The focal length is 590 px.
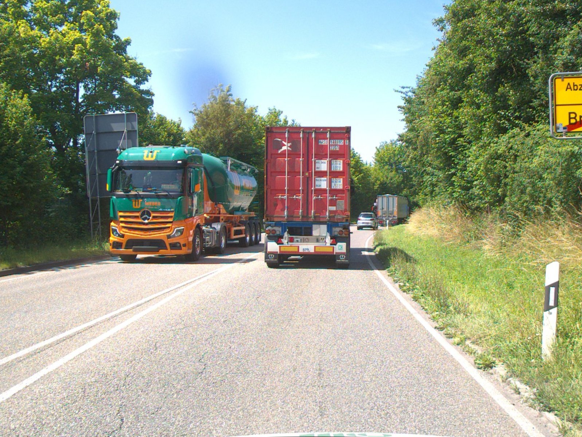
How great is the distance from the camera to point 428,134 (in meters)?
24.0

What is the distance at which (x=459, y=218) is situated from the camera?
66.3 ft

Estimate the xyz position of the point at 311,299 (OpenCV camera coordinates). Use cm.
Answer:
(36, 135, 1032)

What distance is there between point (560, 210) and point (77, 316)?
384 inches

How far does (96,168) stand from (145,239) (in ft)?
30.6

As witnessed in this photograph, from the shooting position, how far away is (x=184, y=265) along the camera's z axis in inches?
690

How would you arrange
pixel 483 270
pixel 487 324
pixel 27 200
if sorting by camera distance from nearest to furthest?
pixel 487 324 < pixel 483 270 < pixel 27 200

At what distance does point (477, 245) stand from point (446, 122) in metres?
6.38

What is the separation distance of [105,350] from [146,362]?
0.76 meters

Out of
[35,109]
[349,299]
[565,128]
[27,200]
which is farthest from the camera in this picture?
[35,109]

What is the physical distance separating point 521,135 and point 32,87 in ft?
77.3

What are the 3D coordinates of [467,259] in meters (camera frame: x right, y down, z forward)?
(4.83, 1.05, 15.84)

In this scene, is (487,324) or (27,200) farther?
(27,200)

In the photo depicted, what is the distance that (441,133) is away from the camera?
22.3m

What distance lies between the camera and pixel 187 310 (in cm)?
918

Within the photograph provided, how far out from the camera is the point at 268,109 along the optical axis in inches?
2883

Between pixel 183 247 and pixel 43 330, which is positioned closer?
pixel 43 330

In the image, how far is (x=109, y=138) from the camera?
2671 cm

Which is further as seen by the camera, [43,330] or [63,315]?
[63,315]

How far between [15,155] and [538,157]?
679 inches

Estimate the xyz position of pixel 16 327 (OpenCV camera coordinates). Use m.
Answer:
(-3.64, 1.38, 7.95)

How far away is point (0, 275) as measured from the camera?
46.9ft

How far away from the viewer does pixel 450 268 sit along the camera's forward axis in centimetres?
1306
